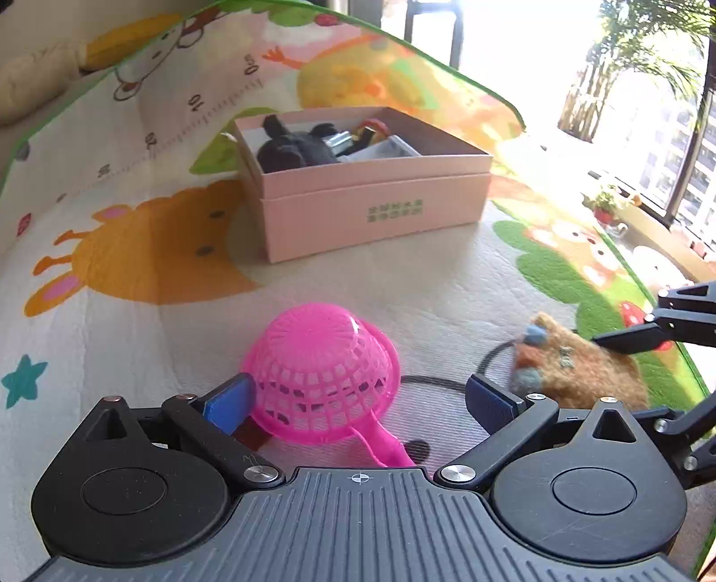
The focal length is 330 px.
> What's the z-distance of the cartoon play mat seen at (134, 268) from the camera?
It's 0.226m away.
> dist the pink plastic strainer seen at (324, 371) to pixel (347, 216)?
0.142m
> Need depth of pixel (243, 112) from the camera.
Maybe 0.426m.
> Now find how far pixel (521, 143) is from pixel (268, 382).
My estimate is 0.493m.
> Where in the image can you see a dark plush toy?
(291, 149)
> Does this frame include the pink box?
Yep.
